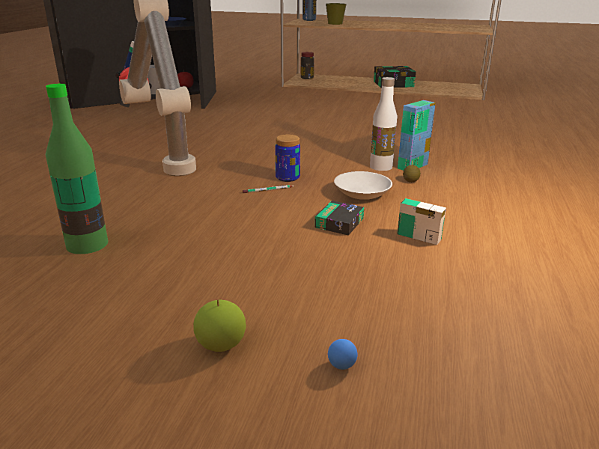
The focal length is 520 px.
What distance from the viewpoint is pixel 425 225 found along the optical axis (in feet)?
3.31

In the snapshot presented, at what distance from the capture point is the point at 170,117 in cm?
126.9

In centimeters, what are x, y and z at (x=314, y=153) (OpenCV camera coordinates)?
(4.3, -20.0, 148.4)

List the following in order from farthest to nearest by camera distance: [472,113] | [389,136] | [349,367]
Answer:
[472,113], [389,136], [349,367]

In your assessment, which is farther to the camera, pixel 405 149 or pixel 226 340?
pixel 405 149

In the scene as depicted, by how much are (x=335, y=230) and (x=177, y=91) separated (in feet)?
1.74

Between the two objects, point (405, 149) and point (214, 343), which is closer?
point (214, 343)

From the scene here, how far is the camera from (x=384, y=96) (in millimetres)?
1298

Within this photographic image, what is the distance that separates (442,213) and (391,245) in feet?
0.37

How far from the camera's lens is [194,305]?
2.725ft

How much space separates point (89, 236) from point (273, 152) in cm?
65.6

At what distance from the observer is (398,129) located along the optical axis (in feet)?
5.60

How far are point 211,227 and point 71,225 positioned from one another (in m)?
0.26

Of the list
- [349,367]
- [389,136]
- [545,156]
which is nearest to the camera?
[349,367]

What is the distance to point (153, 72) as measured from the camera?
2025 mm

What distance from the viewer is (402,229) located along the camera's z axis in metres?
1.04

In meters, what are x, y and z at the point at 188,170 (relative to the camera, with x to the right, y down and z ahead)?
(-0.281, -0.137, 1.322)

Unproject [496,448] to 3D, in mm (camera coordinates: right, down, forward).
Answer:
(223, 253, 592)

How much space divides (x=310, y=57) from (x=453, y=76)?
27.69 inches

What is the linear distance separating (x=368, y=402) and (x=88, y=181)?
2.006ft

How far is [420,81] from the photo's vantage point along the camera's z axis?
234.8 centimetres

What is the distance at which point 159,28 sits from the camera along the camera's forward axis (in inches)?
49.38
